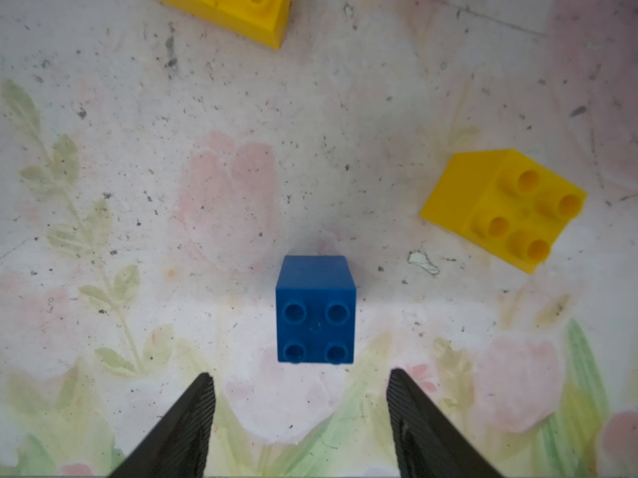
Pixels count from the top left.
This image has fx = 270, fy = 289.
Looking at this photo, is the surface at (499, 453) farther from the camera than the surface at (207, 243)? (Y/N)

Y.

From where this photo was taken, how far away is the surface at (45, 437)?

16.5 centimetres.

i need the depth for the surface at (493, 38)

12.2 centimetres.

